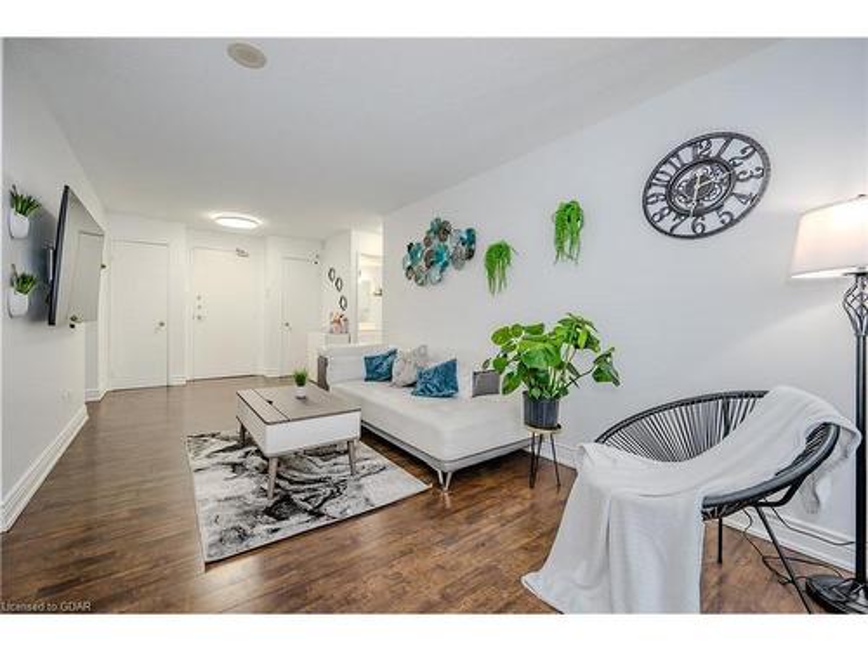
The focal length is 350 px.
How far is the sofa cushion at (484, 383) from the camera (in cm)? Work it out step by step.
Edge pixels: (472, 383), (500, 383)
Real span ≈ 23.0 cm
Apparent span = 500 - 472 = 28 px
Depth = focal length × real span / apparent span = 350 × 23.0 / 28 = 287.5 cm
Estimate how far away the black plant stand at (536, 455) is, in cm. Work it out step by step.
Edge pixels: (556, 427), (557, 491)
Real span ≈ 40.7 cm
Apparent span = √((557 - 556)² + (491 - 427)²) = 64 px
Depth = focal length × real span / apparent span = 350 × 40.7 / 64 = 222.6 cm
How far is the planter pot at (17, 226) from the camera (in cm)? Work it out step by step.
Edge pixels: (14, 209), (14, 239)
Real span ≈ 15.4 cm
Apparent span = 239 - 209 = 30 px
Depth = focal length × real span / apparent span = 350 × 15.4 / 30 = 179.7 cm
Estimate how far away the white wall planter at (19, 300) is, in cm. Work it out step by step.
Edge pixels: (13, 288), (13, 317)
Real span ≈ 15.0 cm
Apparent span = 317 - 288 = 29 px
Depth = focal length × real span / apparent span = 350 × 15.0 / 29 = 181.0 cm
